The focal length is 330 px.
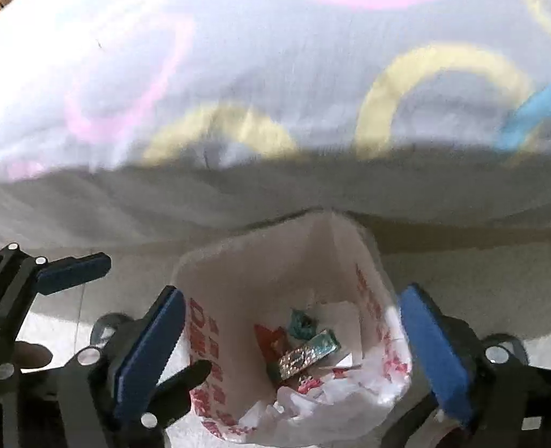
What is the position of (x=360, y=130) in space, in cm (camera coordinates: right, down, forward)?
(4.0, -4.4, 14.8)

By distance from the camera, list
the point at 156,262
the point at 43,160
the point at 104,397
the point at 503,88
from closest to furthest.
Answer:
the point at 104,397, the point at 503,88, the point at 43,160, the point at 156,262

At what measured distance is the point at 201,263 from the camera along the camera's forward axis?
15.01 inches

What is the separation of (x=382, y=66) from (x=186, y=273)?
0.31 metres

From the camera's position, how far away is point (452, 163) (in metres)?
0.15

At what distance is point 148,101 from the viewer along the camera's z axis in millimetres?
171

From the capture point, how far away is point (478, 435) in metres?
0.05

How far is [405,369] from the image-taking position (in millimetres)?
279

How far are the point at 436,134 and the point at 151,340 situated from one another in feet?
0.48

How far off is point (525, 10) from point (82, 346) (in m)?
0.85

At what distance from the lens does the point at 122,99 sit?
0.18 m

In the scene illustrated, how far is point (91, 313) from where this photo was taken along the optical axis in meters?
0.63

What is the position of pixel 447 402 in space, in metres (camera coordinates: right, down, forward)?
(0.044, 0.048, 0.070)

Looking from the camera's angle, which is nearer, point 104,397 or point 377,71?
point 104,397

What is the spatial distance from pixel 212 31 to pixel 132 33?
79 mm

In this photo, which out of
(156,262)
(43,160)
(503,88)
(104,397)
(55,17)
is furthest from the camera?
(156,262)

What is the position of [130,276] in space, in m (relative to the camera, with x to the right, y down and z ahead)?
(-0.305, 0.113, 0.644)

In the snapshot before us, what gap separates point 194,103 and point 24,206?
9.02 inches

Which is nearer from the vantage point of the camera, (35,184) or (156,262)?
(35,184)

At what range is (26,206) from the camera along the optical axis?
257mm

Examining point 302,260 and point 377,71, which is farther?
point 302,260

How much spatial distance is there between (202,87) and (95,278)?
13.9 centimetres

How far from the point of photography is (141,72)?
0.582 feet
